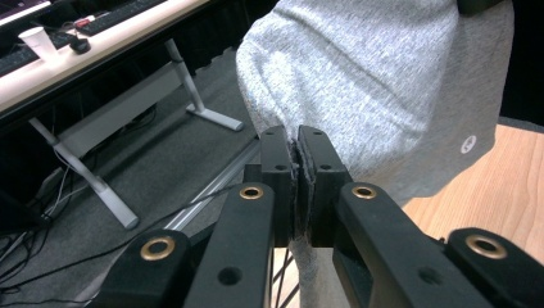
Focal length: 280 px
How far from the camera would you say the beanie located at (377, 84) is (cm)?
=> 15.8 cm
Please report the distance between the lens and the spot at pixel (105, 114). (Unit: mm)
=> 1389 mm
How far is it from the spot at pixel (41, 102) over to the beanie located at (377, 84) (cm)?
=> 89.1 cm
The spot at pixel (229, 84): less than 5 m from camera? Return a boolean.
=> true
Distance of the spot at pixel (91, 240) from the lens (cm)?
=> 129.9 cm
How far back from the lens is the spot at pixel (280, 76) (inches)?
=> 6.1 in
